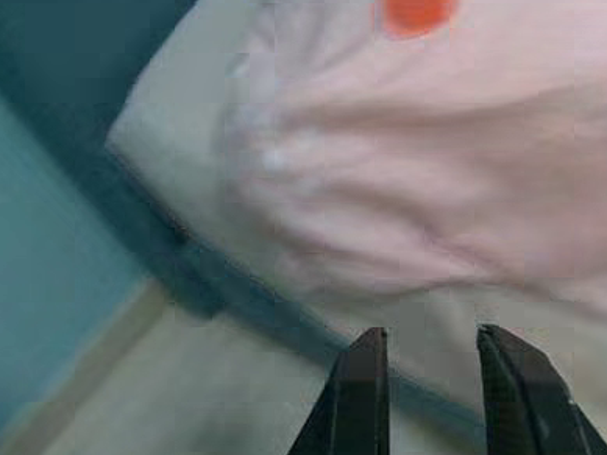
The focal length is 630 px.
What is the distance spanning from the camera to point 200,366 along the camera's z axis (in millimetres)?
871

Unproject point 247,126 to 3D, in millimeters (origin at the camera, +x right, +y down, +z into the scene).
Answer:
(-31, -56, 370)

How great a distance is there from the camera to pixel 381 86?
339mm

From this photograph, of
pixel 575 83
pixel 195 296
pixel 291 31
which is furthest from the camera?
pixel 195 296

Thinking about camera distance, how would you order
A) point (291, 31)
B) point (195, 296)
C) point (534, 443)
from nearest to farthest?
point (534, 443) → point (291, 31) → point (195, 296)

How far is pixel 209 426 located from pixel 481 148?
62.2cm

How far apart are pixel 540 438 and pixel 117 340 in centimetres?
88.5

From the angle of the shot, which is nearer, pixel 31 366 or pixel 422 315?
pixel 422 315

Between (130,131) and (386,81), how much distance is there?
295 mm

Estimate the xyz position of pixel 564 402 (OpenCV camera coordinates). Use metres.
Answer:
(0.034, 0.023, 0.078)

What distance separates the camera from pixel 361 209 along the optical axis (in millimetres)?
374

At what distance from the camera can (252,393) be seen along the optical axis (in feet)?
2.761

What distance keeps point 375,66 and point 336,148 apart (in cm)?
4.9

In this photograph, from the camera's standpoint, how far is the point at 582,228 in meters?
0.326

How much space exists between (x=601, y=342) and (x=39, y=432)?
75.8 centimetres

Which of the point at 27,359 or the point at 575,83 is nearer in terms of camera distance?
the point at 575,83

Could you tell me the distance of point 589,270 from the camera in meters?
0.336

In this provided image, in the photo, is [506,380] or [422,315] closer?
[506,380]

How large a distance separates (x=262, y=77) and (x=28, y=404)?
66.4 cm

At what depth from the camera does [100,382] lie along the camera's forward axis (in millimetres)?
884

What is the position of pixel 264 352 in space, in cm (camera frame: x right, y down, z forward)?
(-5.2, 17.2, 86.8)

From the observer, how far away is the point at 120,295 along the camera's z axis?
0.889 metres

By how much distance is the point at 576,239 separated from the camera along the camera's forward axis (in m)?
0.331
